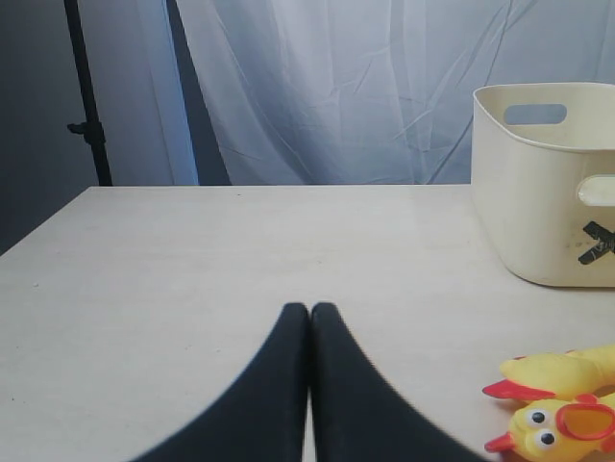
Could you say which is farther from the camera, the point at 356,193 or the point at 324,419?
the point at 356,193

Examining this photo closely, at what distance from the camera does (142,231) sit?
60.4cm

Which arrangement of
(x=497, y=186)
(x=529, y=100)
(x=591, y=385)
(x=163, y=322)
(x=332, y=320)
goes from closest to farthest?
(x=332, y=320) → (x=591, y=385) → (x=163, y=322) → (x=497, y=186) → (x=529, y=100)

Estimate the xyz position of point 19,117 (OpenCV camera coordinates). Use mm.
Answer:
(-667, -211, 1110)

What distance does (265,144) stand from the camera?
3.122 ft

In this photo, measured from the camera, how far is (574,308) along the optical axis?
427mm

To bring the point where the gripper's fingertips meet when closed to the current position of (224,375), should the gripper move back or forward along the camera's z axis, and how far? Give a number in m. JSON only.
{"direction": "forward", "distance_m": 0.257}

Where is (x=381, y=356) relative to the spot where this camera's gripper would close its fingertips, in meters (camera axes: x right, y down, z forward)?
(0.059, 0.088, 0.267)

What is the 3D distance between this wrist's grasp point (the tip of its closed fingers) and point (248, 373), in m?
0.039

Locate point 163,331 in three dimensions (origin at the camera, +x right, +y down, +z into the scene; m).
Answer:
(-0.129, 0.111, 0.429)

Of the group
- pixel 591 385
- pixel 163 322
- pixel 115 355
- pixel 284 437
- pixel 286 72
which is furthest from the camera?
pixel 286 72

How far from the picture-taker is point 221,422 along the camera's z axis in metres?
0.068

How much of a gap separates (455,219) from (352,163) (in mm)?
327

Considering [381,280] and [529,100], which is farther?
[529,100]

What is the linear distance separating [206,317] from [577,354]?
0.998 ft

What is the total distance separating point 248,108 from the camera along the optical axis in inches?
36.23

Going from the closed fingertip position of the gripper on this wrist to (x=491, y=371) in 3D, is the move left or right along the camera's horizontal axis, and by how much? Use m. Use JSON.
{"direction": "right", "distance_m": 0.140}

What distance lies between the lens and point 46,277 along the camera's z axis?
0.519 metres

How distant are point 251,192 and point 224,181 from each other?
0.383 m

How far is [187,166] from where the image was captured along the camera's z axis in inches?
42.29

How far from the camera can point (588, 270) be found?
43.3cm

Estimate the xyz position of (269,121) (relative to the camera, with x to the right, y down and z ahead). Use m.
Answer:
(-0.072, -0.169, 0.917)

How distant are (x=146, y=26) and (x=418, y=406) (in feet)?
2.872

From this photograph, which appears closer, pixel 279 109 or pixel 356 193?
pixel 356 193

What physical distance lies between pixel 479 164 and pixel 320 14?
0.383 metres

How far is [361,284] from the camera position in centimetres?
47.6

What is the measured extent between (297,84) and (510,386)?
0.639 metres
